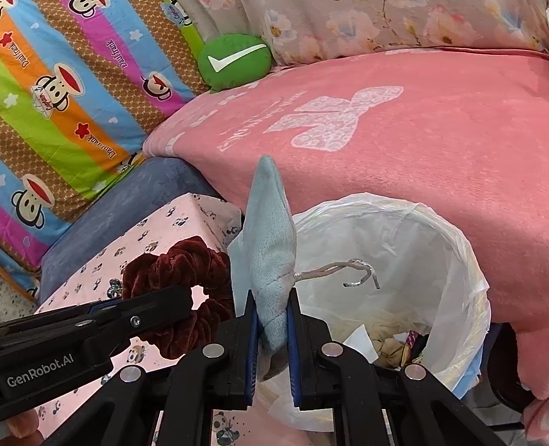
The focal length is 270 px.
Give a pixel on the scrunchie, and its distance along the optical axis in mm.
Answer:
[180, 266], 140 mm

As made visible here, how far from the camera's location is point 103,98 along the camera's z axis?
863mm

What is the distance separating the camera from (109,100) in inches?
34.95

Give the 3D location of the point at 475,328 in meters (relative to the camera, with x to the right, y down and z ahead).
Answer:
(0.160, 0.082, 0.158)

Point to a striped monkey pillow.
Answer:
(54,84)

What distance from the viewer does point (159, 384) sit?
0.212 ft

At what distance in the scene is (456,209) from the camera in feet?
0.781

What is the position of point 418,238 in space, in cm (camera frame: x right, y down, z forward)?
(16.9, 1.7, 28.6)

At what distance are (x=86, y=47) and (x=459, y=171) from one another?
1.256 meters

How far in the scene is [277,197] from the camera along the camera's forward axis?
122 mm

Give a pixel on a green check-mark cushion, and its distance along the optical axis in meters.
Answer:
(234, 60), 1.086 meters

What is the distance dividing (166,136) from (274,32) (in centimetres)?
64.2

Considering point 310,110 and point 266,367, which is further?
point 310,110

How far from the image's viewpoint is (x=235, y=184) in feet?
2.054

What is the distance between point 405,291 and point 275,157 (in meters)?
0.301

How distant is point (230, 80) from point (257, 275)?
4.110 feet

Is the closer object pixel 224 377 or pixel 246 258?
pixel 224 377

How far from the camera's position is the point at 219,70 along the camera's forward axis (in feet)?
3.658

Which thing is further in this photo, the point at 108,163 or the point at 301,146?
the point at 108,163

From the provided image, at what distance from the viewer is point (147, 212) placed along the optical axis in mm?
790
